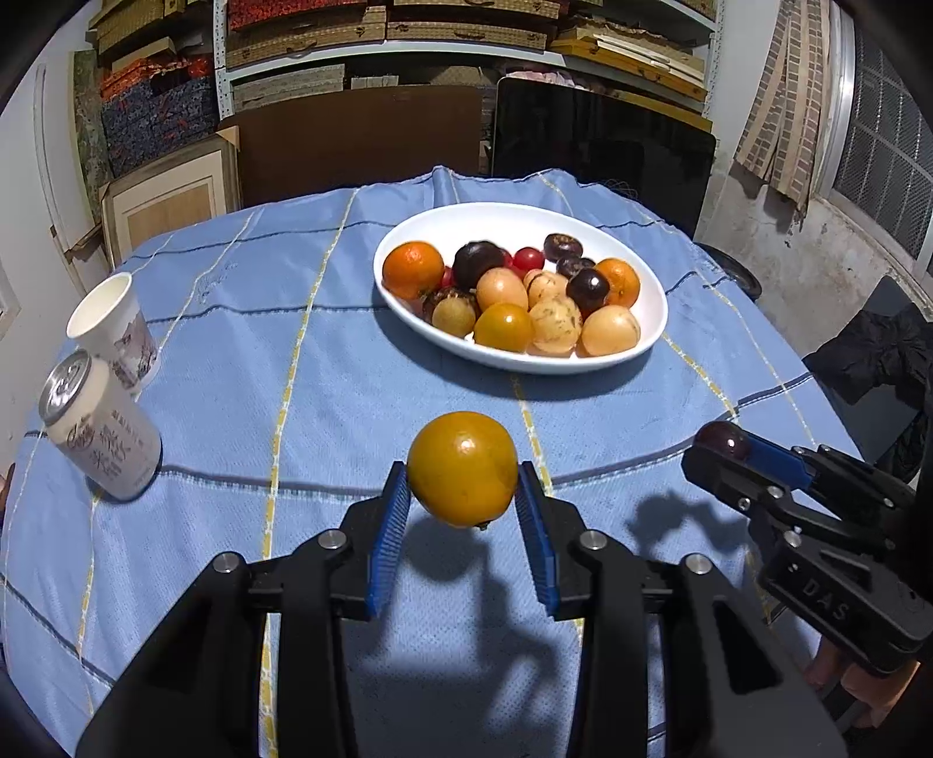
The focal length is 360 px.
The orange fruit at <413, 269> or the white bowl at <516, 227>: which one is nearer the camera?
1) the orange fruit 2) the white bowl
1
open gripper how much for the orange fruit at <413, 269>?
1) 4 cm 2) 9 cm 3) 2 cm
1
How far do you reckon the white bowl at <516, 227> is from the orange fruit at <413, 269>?
1) 19 cm 2) 9 cm
1
